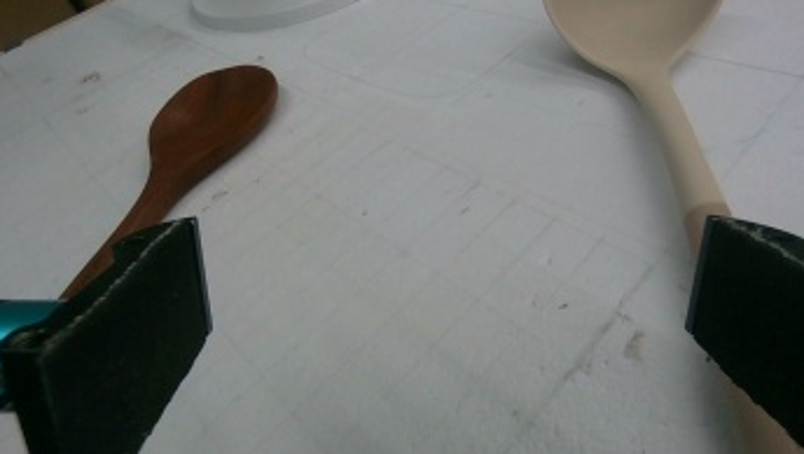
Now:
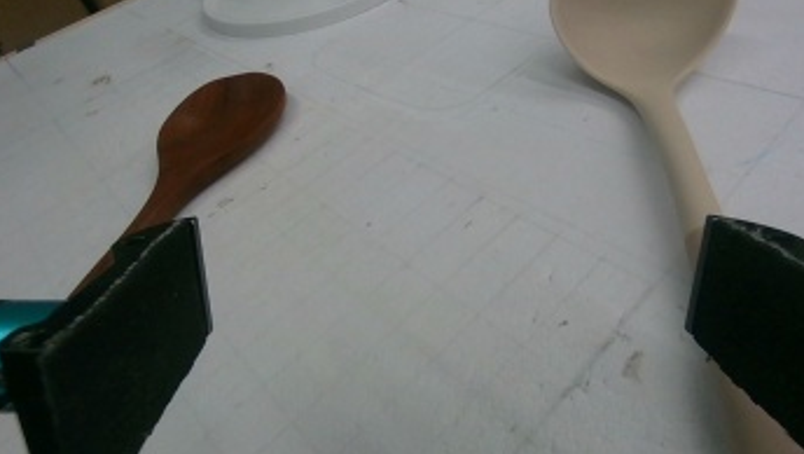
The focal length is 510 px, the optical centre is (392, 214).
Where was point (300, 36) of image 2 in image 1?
[290, 28]
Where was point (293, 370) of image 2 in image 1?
[292, 361]
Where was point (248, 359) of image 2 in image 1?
[246, 351]
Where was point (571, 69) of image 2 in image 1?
[565, 53]
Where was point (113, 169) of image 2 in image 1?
[105, 166]
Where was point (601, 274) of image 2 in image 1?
[600, 257]
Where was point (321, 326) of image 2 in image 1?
[319, 316]
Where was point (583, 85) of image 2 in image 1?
[577, 69]
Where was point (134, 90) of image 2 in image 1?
[124, 86]
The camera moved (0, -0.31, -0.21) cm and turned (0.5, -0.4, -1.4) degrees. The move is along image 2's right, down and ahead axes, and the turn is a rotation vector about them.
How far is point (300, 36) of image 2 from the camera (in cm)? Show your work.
In image 1: (290, 28)
Lens distortion: small
With the camera's turn undone = (290, 28) rotated by (-0.5, 0.4, 1.4) degrees = (299, 31)
Disparity in y = 31 - 36 = -5 px, too small to triangulate
Depth ≈ 39.5 cm
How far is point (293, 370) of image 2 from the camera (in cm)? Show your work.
In image 1: (292, 361)
Lens distortion: small
With the camera's turn undone = (292, 361) rotated by (-0.5, 0.4, 1.4) degrees = (292, 363)
Disparity in y = 363 - 370 = -7 px, too small to triangulate
Depth ≈ 18.3 cm
